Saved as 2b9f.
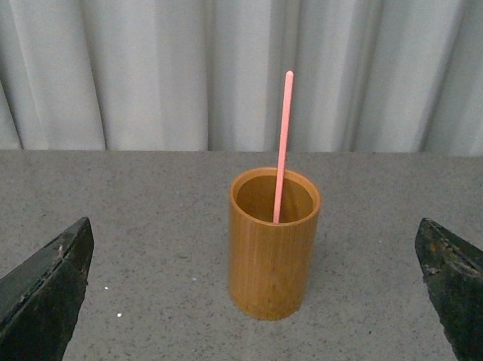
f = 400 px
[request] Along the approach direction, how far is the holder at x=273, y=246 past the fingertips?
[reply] 17 cm
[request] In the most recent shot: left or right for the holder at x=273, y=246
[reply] Right
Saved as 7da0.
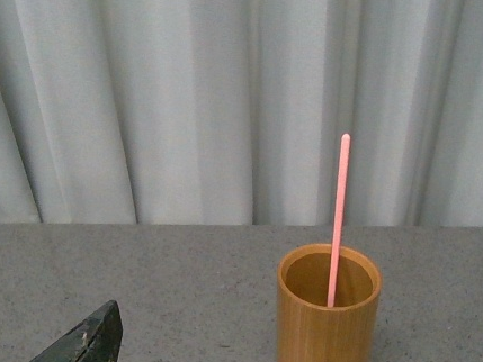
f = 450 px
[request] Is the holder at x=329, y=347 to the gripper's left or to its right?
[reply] Right
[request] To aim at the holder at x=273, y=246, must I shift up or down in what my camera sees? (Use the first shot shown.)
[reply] Down
